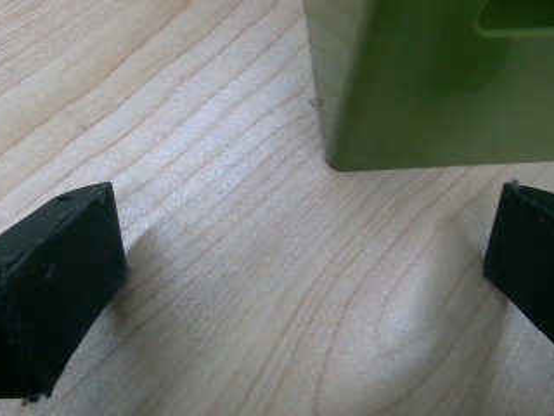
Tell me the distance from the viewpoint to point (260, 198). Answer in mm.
101 millimetres
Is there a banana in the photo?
No, there is no banana in the photo.
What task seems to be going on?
Possibly reaching toward an object on a surface
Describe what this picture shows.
Two dark gripper fingers are at the left and right edges above a light wood-grain surface, with part of a green object with a rounded corner at the top right.
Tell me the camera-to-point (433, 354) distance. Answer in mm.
86 millimetres
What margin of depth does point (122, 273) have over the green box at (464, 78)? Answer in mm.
21 millimetres
